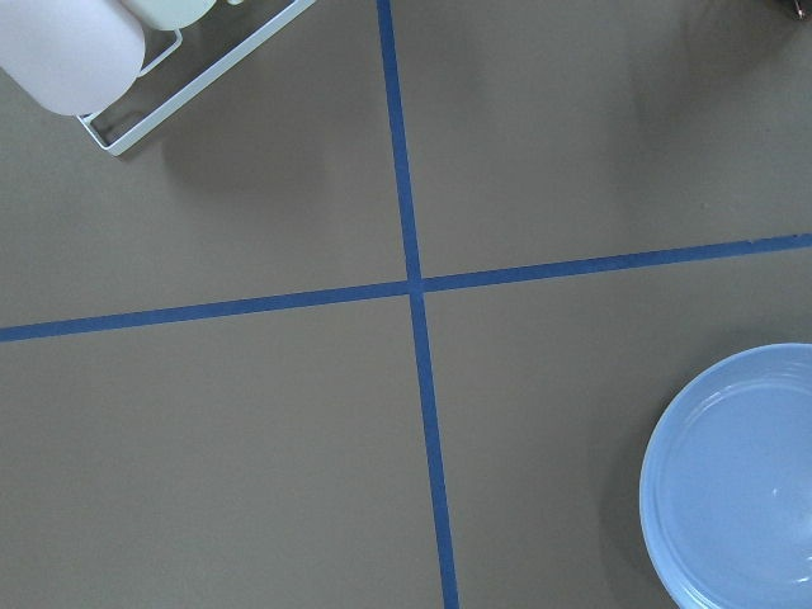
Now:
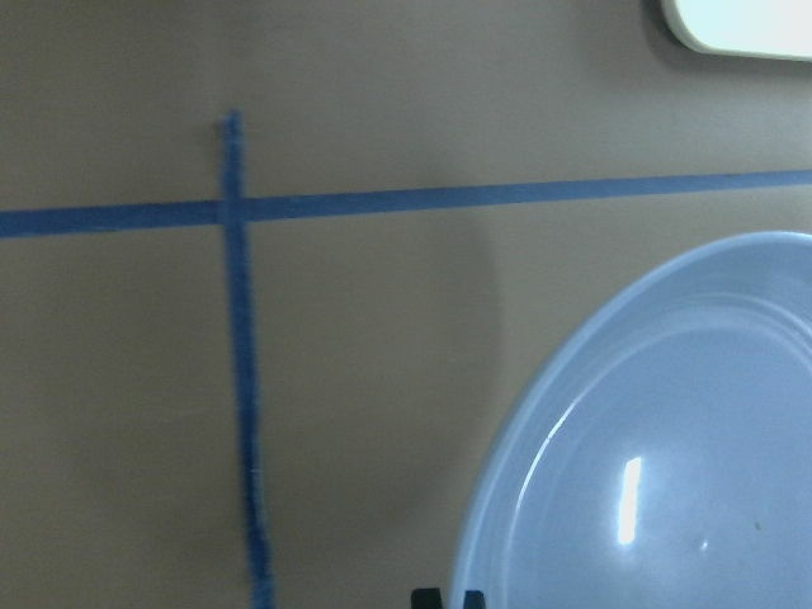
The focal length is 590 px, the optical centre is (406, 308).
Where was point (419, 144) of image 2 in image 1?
out of view
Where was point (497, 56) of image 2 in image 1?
out of view
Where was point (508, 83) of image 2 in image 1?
out of view
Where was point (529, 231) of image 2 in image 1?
out of view
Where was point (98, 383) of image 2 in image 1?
[681, 219]
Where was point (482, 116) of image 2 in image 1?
out of view
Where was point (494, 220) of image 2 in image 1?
out of view
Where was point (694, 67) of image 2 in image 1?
out of view
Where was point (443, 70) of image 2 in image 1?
out of view
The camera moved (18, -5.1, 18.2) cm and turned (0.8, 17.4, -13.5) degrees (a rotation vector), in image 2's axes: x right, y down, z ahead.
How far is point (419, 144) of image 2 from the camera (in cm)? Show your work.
In image 1: out of view, so can't triangulate
Depth ~ 27.5 cm
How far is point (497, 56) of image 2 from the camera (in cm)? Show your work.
In image 1: out of view, so can't triangulate
Depth ~ 29.0 cm
